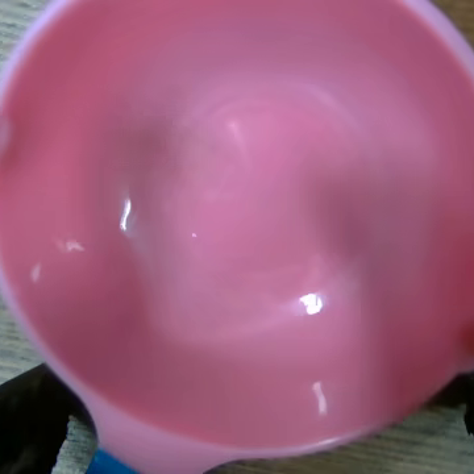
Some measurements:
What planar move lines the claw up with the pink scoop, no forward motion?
left by 0.007 m / up by 0.048 m
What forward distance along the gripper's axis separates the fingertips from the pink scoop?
about 0.019 m
